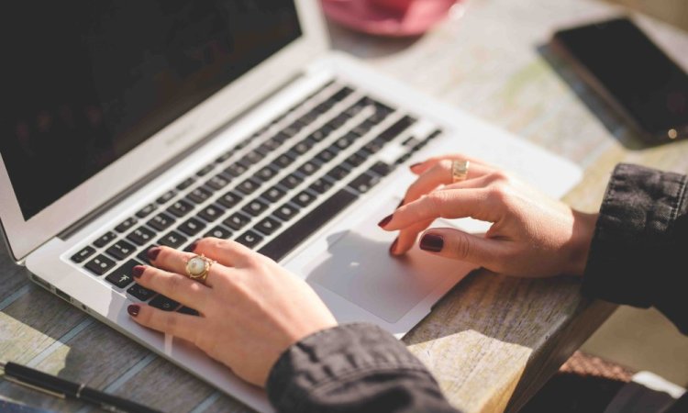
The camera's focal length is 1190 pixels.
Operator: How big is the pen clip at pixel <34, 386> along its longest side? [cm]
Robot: 3.6 centimetres
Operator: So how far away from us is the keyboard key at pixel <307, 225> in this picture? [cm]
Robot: 75.4 centimetres
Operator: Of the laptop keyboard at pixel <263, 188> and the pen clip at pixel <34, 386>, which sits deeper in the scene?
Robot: the laptop keyboard
